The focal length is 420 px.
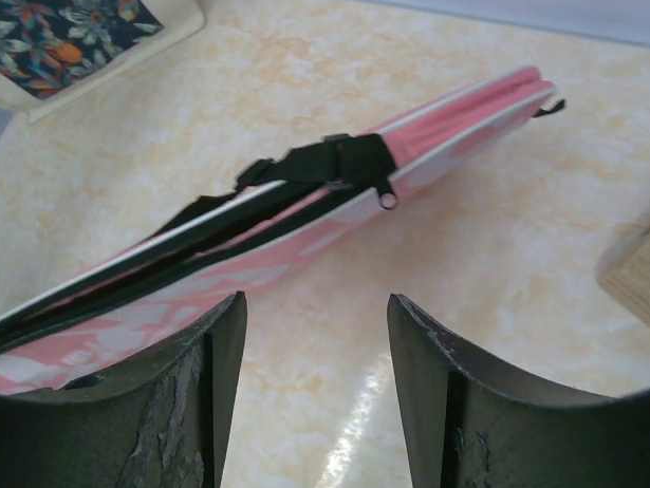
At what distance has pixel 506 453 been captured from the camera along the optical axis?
2.24 inches

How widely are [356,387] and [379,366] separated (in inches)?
1.17

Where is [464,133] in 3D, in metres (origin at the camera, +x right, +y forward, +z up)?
(0.074, 0.218, 0.058)

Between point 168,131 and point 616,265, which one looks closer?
point 616,265

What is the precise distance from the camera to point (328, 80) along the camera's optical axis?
19.52 inches

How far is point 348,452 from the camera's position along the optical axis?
1.224ft

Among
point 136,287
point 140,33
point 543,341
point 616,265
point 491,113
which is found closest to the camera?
point 491,113

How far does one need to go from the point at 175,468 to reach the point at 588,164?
1.368 ft

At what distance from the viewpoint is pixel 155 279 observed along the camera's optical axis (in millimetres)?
254

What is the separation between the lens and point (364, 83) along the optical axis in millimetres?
478

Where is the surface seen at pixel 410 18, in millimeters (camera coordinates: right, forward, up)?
(100, 482, 263)

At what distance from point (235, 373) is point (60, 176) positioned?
24.14 inches

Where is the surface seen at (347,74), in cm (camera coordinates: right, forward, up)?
(2.6, 48.9, 20.0)

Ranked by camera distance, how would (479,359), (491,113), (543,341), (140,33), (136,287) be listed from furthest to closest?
1. (140,33)
2. (543,341)
3. (136,287)
4. (491,113)
5. (479,359)

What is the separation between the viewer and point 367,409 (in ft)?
1.242

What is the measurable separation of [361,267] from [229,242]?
7.87 inches

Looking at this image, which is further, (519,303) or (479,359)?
(519,303)

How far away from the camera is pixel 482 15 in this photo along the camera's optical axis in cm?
45.6

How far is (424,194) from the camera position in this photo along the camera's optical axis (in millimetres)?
417

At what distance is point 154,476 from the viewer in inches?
2.70

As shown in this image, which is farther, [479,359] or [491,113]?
[491,113]

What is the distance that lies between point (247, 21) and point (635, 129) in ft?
1.572

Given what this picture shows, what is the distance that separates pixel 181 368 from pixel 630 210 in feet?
1.320
